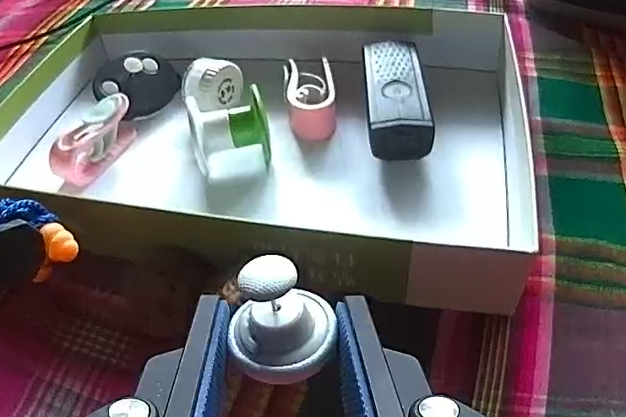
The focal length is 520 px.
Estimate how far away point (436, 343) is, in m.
0.16
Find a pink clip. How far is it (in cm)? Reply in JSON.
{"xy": [84, 150], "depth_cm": 22.6}
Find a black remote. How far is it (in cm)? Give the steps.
Position in the image: (394, 85)
Edges: (366, 103), (427, 98)
Size in the image = sqrt((427 - 366)^2 + (103 - 98)^2) = 61 px
Real size: about 2.6 cm
Depth = focal length * real size / size in the image = 520 * 2.6 / 61 = 22.2 cm
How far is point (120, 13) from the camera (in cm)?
29.1
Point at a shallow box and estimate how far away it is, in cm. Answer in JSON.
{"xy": [361, 234], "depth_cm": 14.7}
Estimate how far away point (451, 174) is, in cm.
20.6
